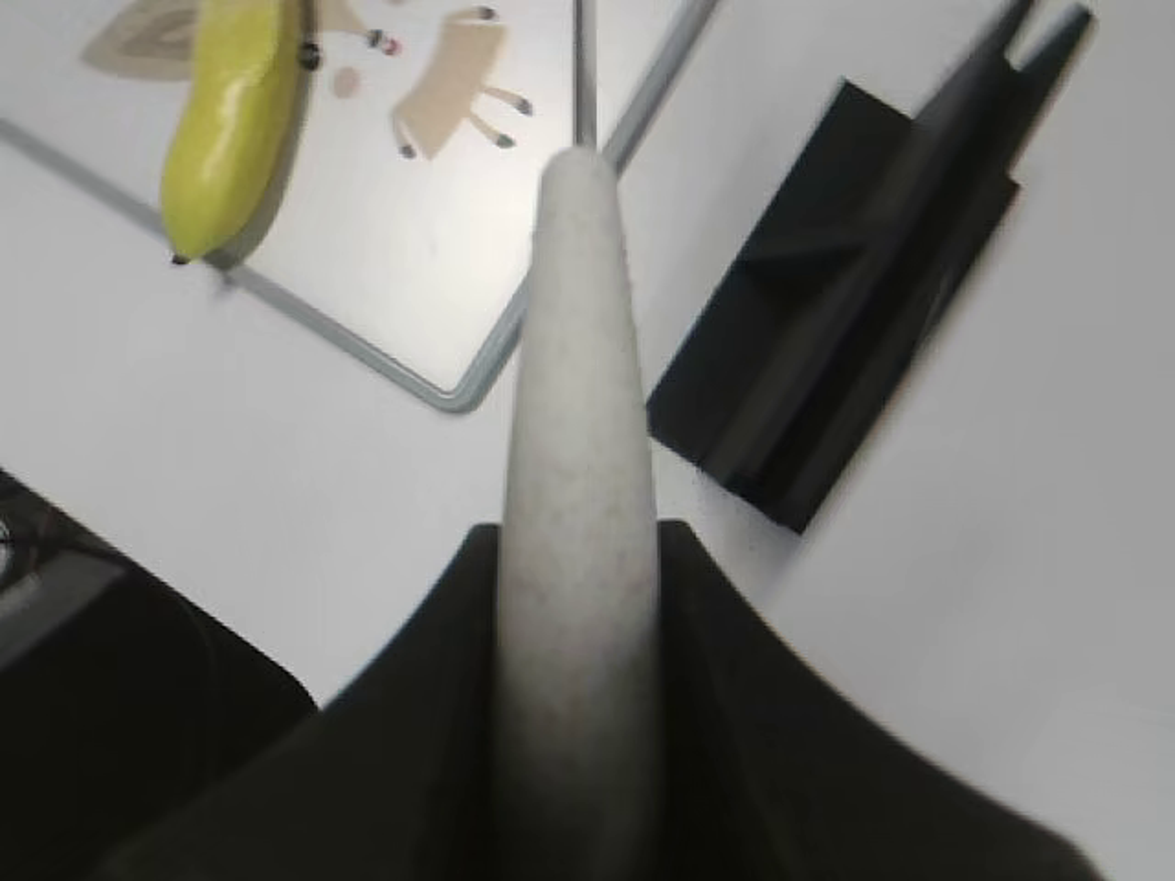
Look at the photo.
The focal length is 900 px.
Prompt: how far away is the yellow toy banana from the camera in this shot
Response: 33.2 cm

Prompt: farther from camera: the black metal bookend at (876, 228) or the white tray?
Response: the white tray

